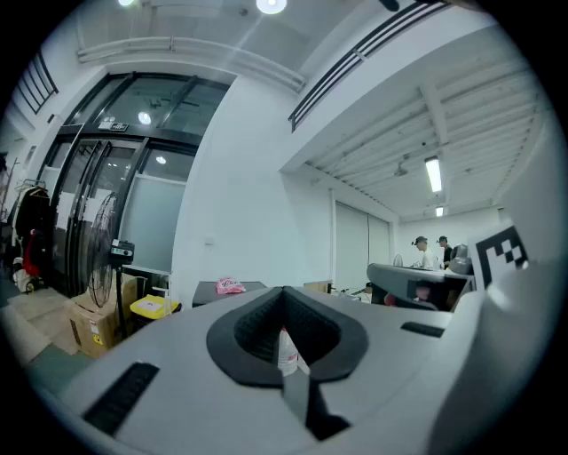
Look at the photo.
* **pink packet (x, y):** (x=230, y=285)
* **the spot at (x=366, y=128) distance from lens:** 1.26 m
